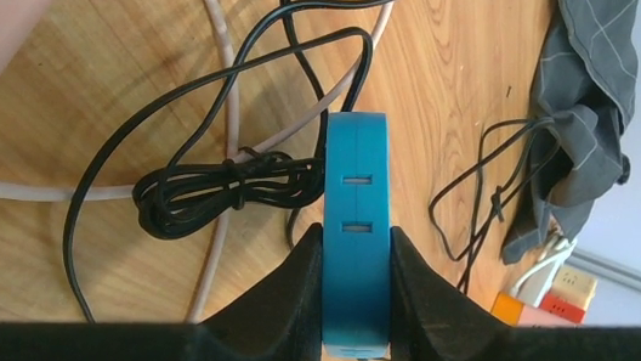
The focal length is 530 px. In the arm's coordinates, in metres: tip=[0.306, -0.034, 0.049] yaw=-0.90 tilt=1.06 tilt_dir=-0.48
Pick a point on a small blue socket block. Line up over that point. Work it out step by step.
Small blue socket block: pixel (355, 198)
Where the gripper would land: (300, 209)
Gap right in the image ≈ -0.011 m, ignoring height (the point only appears right of the landing spot because of the viewpoint)
Gap up in the image ≈ 0.019 m
Image right, in the arm's axes = (cos(yaw), sin(yaw)) = (cos(-0.90), sin(-0.90)) = (0.622, -0.783)
Image up, in the arm's axes = (-sin(yaw), cos(yaw)) = (0.783, 0.622)
Move = gap right × image right + gap up × image up = -0.011 × (0.622, -0.783) + 0.019 × (0.783, 0.622) = (0.008, 0.020) m
Goal = tip + move = (0.306, -0.034) + (0.008, 0.020) = (0.314, -0.014) m
Distance to move = √(0.008² + 0.020²) = 0.022 m
Already lined up (within 0.02 m)? 0.022 ≥ 0.02, so no
